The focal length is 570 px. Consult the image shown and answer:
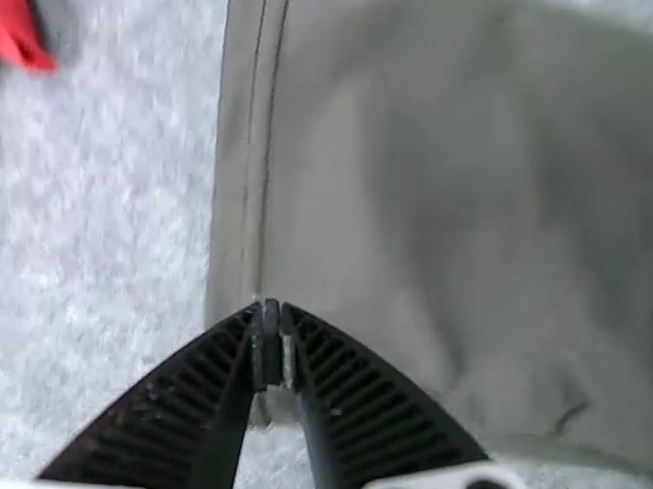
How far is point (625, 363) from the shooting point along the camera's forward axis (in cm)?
22.4

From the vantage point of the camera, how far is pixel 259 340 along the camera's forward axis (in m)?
0.120

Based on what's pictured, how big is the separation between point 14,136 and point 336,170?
0.370ft

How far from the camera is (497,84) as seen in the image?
0.636 ft

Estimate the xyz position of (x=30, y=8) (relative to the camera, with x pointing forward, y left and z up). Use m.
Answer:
(0.182, 0.097, 0.078)

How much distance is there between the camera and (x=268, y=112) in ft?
0.638

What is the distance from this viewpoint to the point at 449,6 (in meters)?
0.186

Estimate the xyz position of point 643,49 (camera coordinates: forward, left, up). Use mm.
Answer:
(191, -104, 64)

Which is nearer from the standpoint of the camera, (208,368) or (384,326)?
(208,368)

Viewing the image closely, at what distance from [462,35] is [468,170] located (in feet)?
0.148

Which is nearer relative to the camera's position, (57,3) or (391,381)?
(391,381)

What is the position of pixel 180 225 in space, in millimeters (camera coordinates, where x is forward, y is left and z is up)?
(206, 53, 7)

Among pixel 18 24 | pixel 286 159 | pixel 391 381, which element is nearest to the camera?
pixel 391 381

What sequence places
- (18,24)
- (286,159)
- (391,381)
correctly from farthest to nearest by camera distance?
(286,159) → (18,24) → (391,381)

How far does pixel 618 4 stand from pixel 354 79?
8.8cm

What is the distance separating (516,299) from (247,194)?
0.106m

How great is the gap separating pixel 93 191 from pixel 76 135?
0.81 inches

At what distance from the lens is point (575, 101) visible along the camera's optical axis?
0.196m

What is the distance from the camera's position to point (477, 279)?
21.4cm

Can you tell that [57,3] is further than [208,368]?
Yes

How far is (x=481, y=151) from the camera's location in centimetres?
20.0

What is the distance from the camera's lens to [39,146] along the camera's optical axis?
19.6 cm

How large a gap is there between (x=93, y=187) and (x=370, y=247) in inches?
4.00
